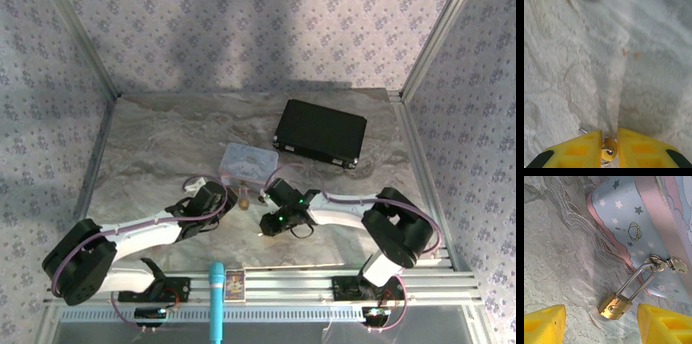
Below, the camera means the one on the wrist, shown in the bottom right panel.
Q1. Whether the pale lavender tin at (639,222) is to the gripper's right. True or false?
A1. true

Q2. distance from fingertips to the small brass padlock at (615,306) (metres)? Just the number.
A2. 0.05

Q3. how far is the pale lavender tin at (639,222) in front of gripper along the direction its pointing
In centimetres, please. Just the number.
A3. 4

